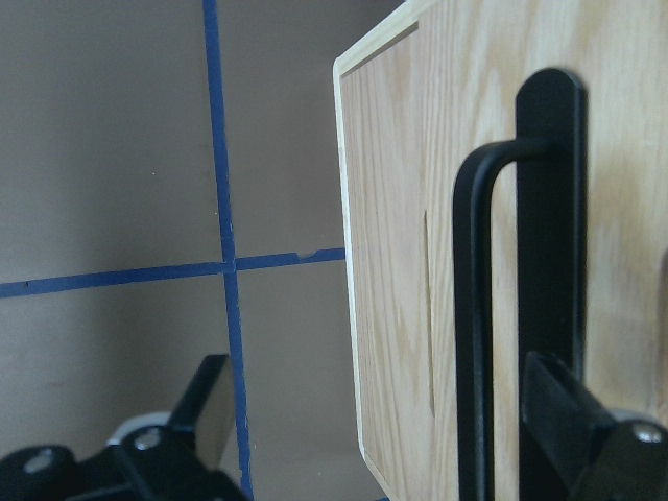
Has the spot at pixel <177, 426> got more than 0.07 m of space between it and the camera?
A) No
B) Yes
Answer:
B)
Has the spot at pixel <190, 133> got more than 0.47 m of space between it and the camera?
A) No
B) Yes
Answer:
A)
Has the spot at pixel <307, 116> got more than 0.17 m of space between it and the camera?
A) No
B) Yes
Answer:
B)
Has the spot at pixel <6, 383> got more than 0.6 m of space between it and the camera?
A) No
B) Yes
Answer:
A)
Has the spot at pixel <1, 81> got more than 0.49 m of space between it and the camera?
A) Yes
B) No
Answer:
B)
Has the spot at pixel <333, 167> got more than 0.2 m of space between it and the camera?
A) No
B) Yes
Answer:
B)
